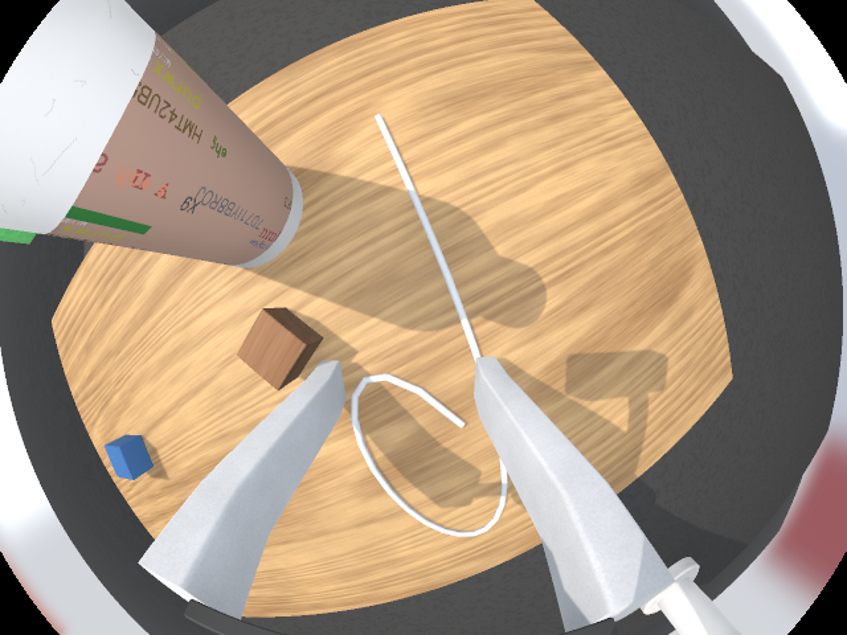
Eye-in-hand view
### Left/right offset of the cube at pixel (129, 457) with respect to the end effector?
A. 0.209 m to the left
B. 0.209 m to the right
A

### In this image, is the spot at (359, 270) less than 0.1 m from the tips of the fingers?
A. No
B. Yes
B

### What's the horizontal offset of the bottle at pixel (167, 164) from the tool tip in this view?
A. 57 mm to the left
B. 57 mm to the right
A

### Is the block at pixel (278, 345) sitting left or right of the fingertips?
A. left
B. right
A

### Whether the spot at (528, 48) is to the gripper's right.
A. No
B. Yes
B

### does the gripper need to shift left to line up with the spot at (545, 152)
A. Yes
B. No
B

